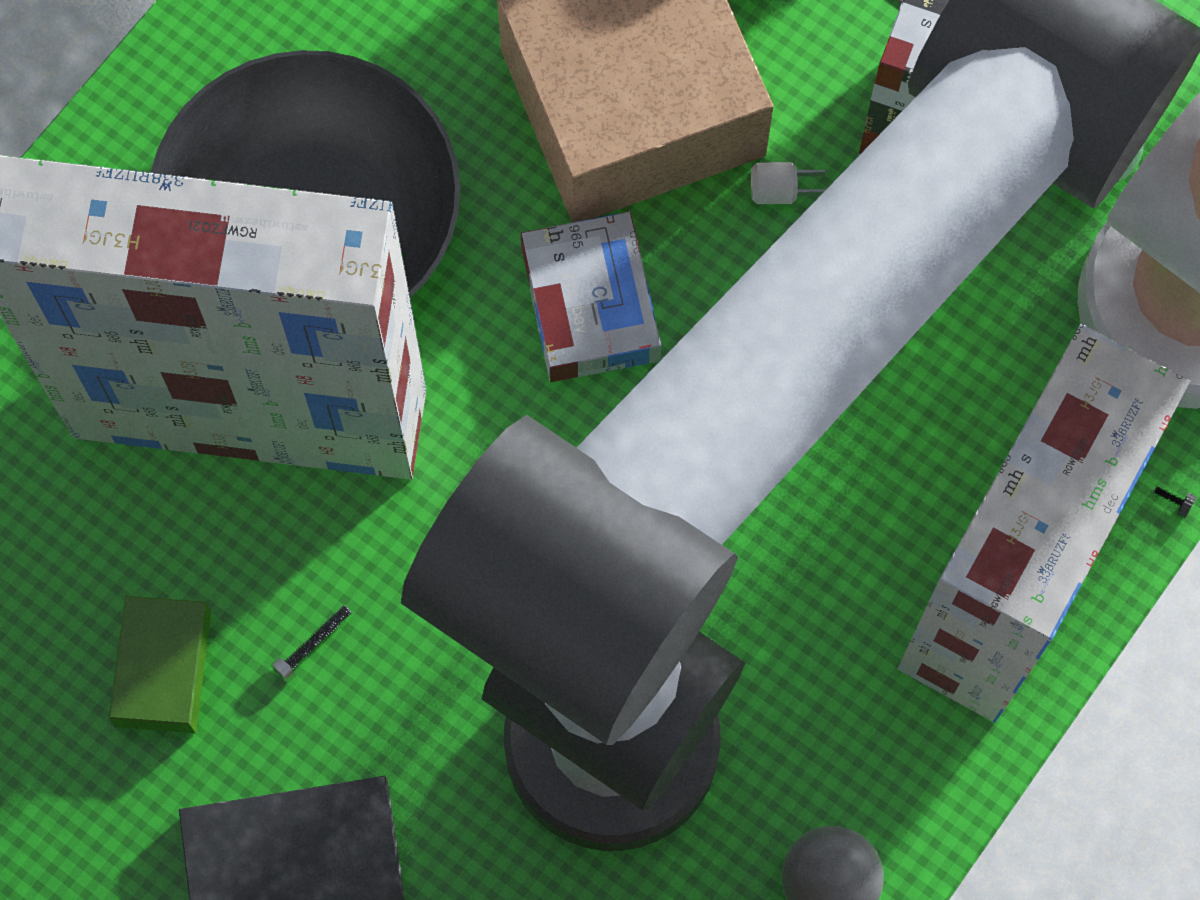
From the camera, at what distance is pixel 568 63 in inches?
64.73

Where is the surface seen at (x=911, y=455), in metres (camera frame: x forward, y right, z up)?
(1.652, 0.185, -0.003)

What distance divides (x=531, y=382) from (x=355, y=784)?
26.6 cm

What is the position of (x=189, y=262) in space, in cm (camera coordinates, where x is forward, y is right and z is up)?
(136.9, -20.2, 9.2)

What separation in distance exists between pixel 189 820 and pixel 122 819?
1.84 inches

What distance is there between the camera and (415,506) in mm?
1642

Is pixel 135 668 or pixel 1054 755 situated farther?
pixel 1054 755

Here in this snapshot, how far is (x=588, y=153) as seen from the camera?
162.7 centimetres

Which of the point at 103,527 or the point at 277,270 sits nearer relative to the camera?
the point at 277,270

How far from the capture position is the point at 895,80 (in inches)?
61.82

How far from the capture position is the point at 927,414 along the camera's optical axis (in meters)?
1.659

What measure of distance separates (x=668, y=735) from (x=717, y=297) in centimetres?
38.1

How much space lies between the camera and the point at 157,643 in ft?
5.219

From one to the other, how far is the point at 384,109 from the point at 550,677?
0.676 metres

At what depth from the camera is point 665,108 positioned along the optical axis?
1.636 meters

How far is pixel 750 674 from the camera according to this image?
161.2 centimetres

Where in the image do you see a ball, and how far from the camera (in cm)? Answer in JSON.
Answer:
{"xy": [832, 867], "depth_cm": 152.2}

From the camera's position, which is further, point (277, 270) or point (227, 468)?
point (227, 468)
